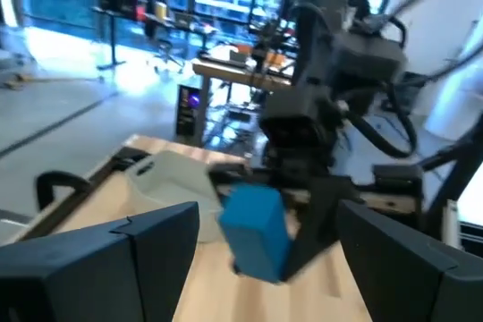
1. Width across the blue block, please. No need to be exact. Reply in plain English.
Around 38 millimetres, I'd say.
2. how long is the blue block
No need to be exact. Reply in plain English.
65 millimetres or so.
